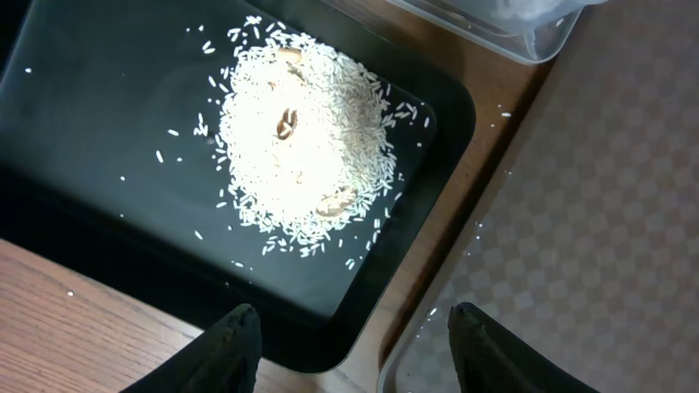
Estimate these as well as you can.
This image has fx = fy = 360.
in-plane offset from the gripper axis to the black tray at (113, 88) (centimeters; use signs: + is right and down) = -14.6, -3.7
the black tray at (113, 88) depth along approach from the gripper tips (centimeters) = 15.0
